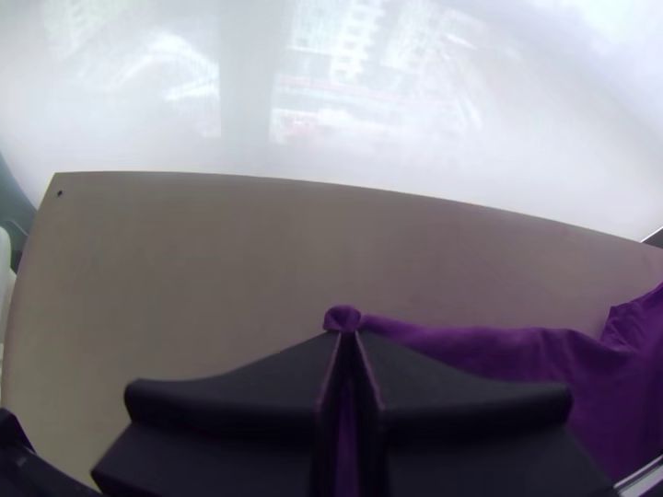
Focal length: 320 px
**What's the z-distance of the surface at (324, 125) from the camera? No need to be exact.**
About 462 millimeters.

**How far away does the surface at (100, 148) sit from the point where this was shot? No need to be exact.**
About 447 millimeters.

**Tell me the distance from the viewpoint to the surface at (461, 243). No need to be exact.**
About 285 millimeters.

